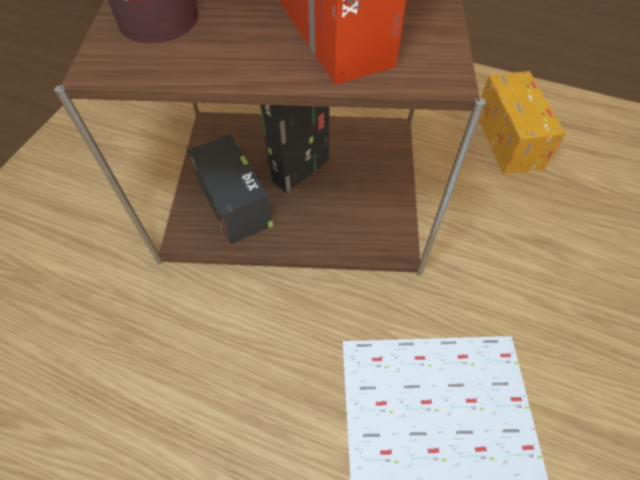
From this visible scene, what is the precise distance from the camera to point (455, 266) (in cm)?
65.0

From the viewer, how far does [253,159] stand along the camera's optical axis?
0.741m

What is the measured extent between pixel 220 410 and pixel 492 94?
1.951ft

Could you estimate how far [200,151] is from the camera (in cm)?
65.4

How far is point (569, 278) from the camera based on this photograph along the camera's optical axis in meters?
0.639

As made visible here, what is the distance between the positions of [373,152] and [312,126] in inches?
5.44

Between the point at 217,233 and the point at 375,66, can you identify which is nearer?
the point at 375,66

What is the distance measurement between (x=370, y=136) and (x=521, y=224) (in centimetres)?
26.4

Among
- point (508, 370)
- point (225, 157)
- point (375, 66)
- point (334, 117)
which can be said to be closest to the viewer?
point (375, 66)

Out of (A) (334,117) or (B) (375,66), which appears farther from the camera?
(A) (334,117)

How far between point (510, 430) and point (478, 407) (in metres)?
0.040

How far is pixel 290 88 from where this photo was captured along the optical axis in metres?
0.405

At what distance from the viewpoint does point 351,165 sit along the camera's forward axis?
73.4 cm

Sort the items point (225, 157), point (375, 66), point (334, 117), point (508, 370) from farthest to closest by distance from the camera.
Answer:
point (334, 117)
point (225, 157)
point (508, 370)
point (375, 66)

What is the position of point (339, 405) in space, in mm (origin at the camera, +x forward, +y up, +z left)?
(553, -191, -23)

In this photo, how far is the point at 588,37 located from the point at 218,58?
2.531 m

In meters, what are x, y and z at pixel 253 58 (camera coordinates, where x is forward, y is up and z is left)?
(0.427, 0.162, 0.059)

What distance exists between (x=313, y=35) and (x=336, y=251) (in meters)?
0.307

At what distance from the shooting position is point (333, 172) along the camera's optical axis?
2.383 ft

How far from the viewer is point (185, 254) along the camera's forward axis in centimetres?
65.1

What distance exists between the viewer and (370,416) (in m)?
0.546

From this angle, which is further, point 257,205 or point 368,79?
point 257,205

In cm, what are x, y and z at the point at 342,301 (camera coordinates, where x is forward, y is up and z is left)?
(62.4, -8.0, -2.9)
